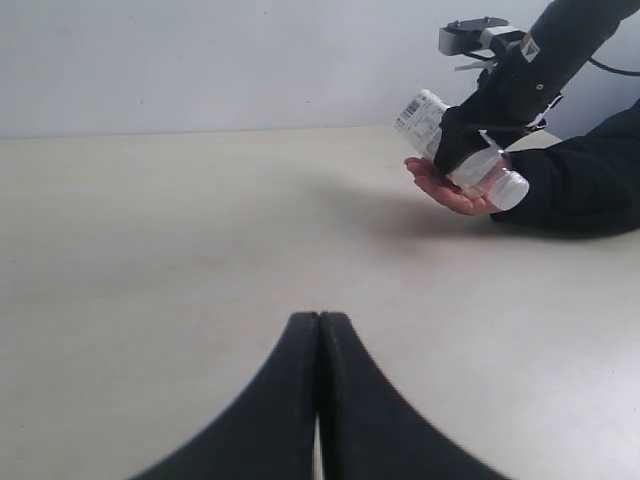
The distance between the lens and the spot at column 590, row 247 is 0.630 m.
The distance between the lens and the spot at column 507, row 109 is 0.446 m.
The distance between the lens and the spot at column 344, row 128 is 0.813 m.
The distance between the lens and the spot at column 604, row 290 is 0.549 m.
The distance between the lens and the spot at column 618, row 440 is 0.374 m.
The distance between the lens and the spot at column 62, row 135 is 0.599 m.
The spot at column 522, row 298 appears at a camera distance of 0.505 m.
The direct distance between the spot at column 344, row 128 and the spot at column 590, row 247 works out to 0.398 m.
